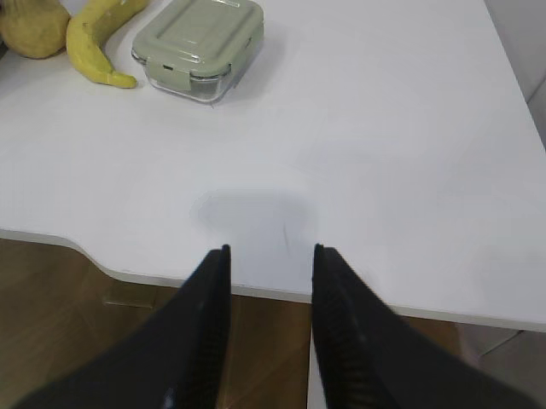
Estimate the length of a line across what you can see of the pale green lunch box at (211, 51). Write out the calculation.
Real span ≈ 12.8 cm
Edges: (132, 51), (256, 51)
Span in the image = 256 − 132 = 124 px
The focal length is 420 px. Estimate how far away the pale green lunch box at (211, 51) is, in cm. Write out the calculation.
Distance = focal length × real span ÷ span in the image = 420 × 12.8 ÷ 124 = 43.4 cm
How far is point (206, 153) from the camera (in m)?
0.407
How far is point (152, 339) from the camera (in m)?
0.075
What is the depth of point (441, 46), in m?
0.543
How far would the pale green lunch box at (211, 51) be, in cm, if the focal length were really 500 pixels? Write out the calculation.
Distance = focal length × real span ÷ span in the image = 500 × 12.8 ÷ 124 = 51.6 cm
